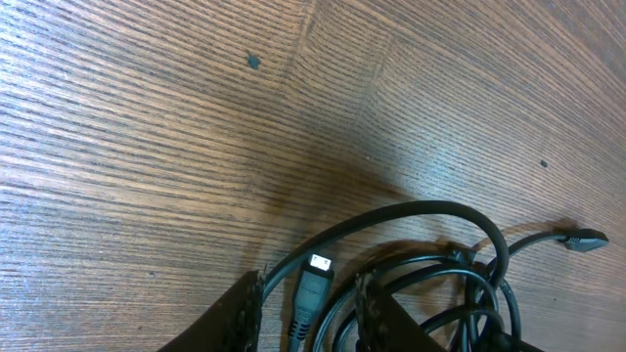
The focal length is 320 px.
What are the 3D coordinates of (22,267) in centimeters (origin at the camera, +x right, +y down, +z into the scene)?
(-9.6, 3.0, 10.3)

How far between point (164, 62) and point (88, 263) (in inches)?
2.96

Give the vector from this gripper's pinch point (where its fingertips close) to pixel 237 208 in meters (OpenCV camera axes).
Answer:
(-0.030, -0.021, 0.032)

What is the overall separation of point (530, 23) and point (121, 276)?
0.726 ft

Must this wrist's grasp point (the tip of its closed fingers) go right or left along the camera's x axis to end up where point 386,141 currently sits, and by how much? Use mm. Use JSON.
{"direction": "right", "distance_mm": 35}

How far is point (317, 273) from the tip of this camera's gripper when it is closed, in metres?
0.05

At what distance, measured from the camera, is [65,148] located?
99mm

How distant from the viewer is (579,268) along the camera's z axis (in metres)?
0.26

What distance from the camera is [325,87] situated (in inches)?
5.01

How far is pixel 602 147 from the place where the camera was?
22.2cm

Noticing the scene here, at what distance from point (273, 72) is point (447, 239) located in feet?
0.45

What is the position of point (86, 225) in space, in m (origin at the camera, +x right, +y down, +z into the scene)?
(-0.078, 0.016, 0.107)

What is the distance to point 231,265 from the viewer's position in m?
0.13

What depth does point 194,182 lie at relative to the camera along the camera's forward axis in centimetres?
11.8

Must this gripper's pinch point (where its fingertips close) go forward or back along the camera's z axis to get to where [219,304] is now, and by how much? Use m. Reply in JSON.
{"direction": "back", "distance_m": 0.025}

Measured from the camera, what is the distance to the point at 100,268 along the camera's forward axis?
11.3 cm

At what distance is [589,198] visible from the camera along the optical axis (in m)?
0.24

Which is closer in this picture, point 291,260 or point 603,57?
point 291,260

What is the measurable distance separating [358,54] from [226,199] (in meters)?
0.08

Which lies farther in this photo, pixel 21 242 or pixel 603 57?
pixel 603 57

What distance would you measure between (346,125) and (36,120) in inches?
4.17

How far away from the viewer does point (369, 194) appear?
0.496ft

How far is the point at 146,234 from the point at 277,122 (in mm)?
64

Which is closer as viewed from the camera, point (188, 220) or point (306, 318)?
point (188, 220)

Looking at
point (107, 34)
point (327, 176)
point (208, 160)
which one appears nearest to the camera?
point (107, 34)

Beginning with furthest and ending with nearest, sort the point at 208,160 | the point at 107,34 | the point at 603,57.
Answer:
the point at 603,57, the point at 208,160, the point at 107,34

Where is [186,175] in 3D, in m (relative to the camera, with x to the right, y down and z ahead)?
(-0.047, -0.001, 0.116)
